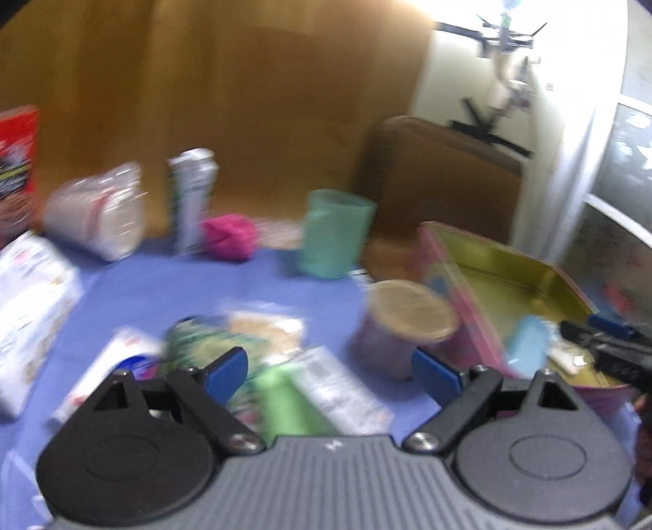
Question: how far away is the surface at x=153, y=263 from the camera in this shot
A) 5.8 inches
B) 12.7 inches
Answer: B)

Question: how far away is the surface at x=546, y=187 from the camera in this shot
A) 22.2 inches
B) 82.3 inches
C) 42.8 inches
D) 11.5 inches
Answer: A)

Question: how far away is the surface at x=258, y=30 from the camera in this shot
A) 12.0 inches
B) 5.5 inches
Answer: A)

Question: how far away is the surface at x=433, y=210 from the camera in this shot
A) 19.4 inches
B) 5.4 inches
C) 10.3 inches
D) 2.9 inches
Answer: A)

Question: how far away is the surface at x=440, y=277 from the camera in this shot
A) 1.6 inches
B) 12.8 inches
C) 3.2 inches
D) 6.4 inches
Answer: B)

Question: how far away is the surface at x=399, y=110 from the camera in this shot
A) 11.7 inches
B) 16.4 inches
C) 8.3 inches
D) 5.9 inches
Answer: B)

